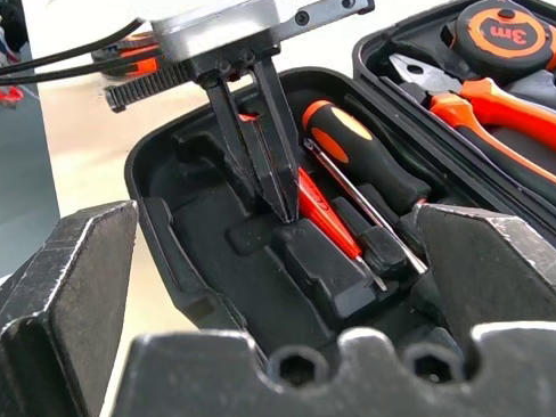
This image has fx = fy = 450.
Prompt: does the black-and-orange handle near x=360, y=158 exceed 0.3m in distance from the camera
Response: No

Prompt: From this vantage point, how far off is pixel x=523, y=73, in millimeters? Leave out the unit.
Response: 250

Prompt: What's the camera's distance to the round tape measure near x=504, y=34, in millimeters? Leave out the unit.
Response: 260

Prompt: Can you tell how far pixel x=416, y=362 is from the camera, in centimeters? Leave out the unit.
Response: 5.8

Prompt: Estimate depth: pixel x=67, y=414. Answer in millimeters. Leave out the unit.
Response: 64

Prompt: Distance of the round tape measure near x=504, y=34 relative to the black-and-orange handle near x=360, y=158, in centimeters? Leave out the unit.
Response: 11.7

